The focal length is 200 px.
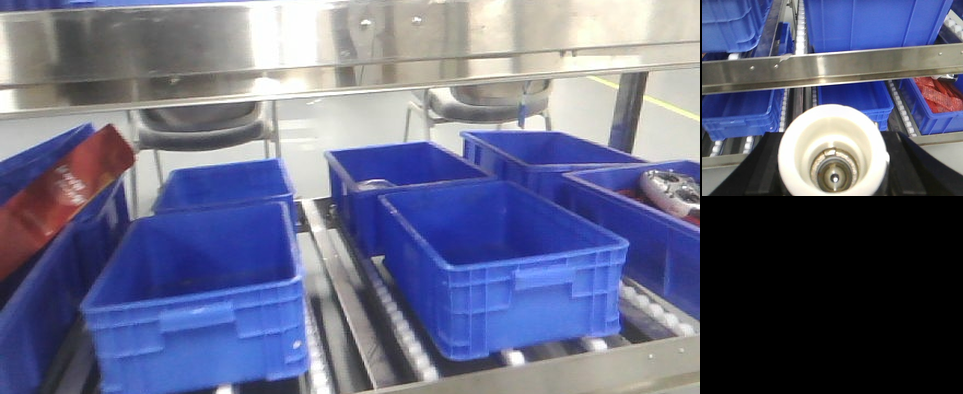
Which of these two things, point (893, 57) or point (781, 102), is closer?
point (893, 57)

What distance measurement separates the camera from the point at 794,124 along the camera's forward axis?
0.096m

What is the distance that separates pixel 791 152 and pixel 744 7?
0.467 m

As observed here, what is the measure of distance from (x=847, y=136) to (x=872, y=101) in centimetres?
98.1

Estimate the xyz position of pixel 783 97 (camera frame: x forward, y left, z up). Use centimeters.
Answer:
(109.3, 26.3, -3.5)

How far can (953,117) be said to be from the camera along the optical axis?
89.7cm

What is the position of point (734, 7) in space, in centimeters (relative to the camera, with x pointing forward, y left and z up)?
(43.7, 20.9, 18.0)

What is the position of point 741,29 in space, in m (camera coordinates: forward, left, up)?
(0.482, 0.214, 0.146)

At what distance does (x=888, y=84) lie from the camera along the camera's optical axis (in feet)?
3.922

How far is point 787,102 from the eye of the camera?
1087mm

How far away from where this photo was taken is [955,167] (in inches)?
45.33

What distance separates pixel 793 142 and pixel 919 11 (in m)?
0.487

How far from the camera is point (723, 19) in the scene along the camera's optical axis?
0.451m

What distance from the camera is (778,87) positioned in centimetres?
54.2

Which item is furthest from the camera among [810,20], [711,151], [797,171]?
[711,151]

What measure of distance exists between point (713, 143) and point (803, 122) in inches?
41.77

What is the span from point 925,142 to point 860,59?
0.698m

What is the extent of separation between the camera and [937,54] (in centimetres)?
51.4

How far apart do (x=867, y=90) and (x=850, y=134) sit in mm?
1025

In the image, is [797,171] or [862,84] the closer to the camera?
[797,171]

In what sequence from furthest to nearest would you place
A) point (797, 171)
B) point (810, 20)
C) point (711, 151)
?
point (711, 151) > point (810, 20) > point (797, 171)

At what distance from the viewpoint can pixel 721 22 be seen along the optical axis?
45.7cm

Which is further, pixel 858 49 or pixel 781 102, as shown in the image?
pixel 781 102
